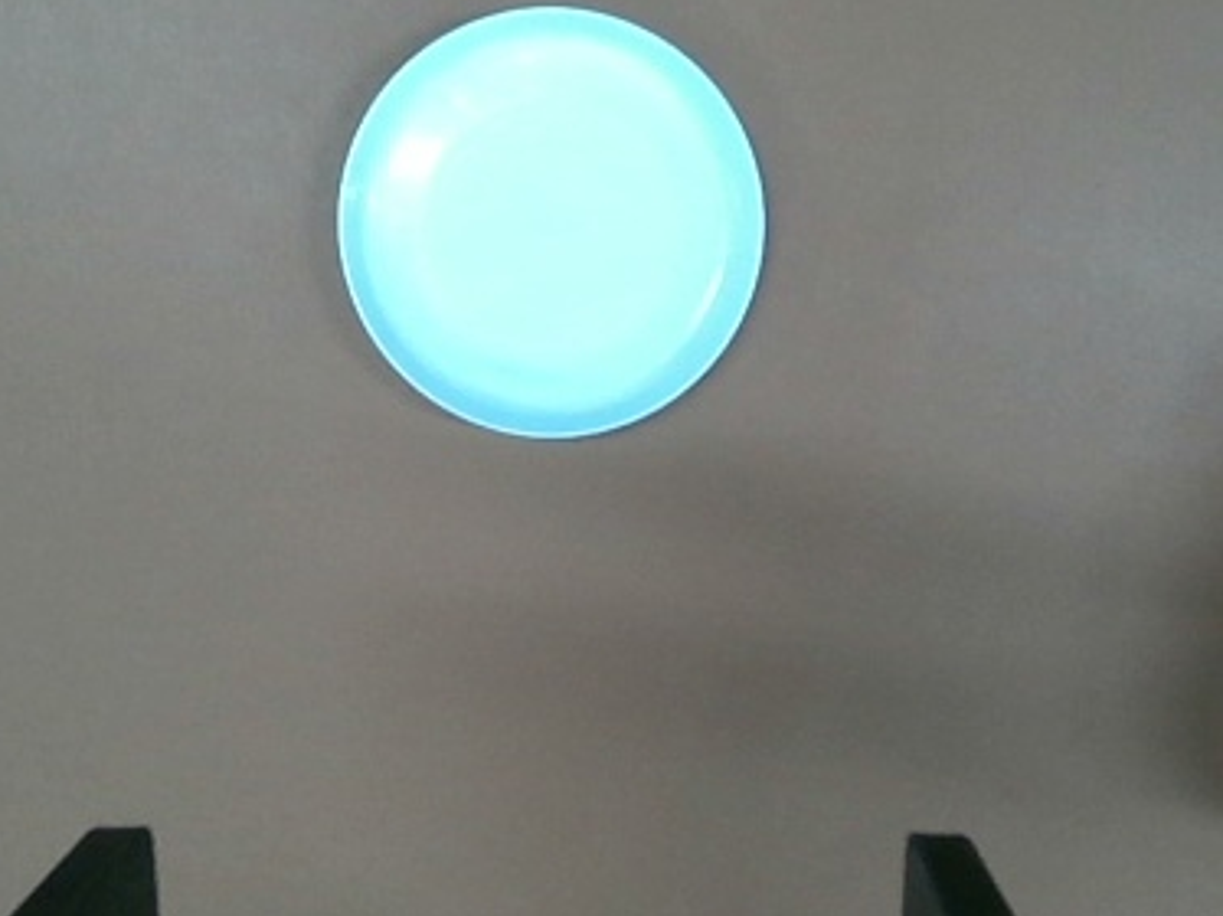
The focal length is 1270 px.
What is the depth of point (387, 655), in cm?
58.7
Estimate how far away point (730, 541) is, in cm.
59.8
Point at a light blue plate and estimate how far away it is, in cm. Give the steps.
Pixel: (554, 217)
Opposite edges: (552, 8), (552, 440)
Size in the image = 440 − 8 = 432 px
Physical size ≈ 18.8 cm
Depth = focal length × physical size / size in the image = 1270 × 18.8 / 432 = 55.3 cm
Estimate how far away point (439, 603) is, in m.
0.59
